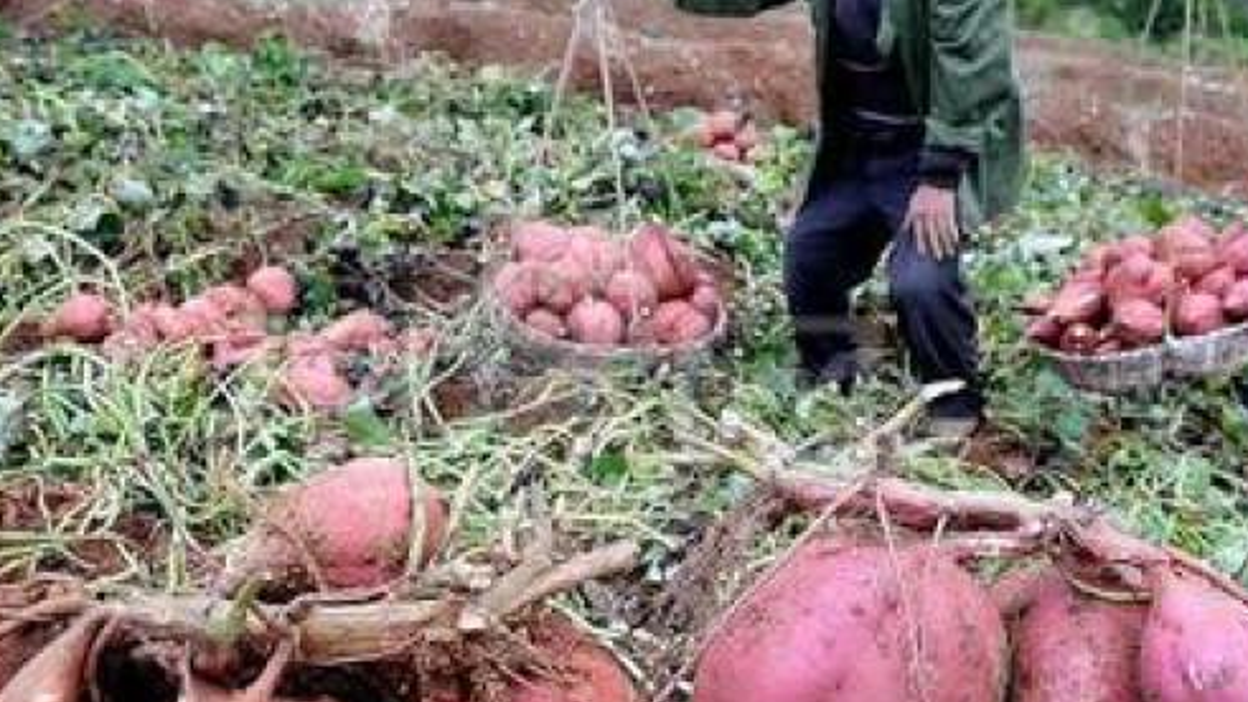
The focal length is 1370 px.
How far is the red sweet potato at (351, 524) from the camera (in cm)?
176.5
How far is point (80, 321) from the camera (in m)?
3.561
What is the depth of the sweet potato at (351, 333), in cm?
372.7
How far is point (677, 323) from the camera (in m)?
3.918
